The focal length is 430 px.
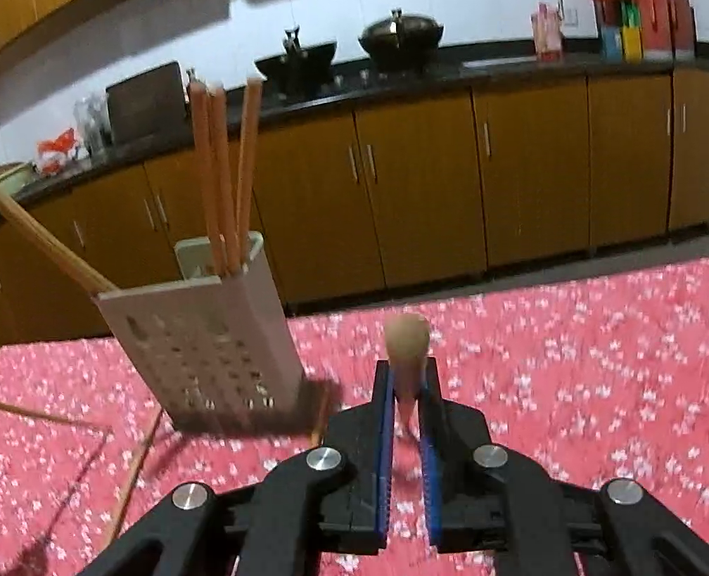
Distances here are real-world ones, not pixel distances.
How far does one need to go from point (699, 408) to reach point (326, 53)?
1533mm

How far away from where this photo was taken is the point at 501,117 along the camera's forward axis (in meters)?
1.264

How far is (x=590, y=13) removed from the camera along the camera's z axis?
1.485 metres

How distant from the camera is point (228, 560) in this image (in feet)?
0.229

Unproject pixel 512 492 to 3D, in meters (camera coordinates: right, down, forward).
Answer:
(0.027, 0.037, 0.068)

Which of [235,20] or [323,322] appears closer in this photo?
[323,322]

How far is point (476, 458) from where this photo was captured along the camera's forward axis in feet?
0.256

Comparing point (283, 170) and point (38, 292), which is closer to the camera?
point (283, 170)

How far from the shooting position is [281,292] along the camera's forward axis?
1614mm

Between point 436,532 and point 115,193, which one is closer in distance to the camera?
point 436,532

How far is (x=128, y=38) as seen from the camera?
1.619 meters

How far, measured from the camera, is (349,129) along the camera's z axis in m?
1.300

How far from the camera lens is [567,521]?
6.4cm

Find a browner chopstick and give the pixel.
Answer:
[406,353]

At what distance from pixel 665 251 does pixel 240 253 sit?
180.5cm

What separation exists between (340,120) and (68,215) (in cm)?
115.4

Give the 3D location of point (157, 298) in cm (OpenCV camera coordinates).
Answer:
(-13.1, 0.8, 26.7)

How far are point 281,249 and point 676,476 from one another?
142.2cm
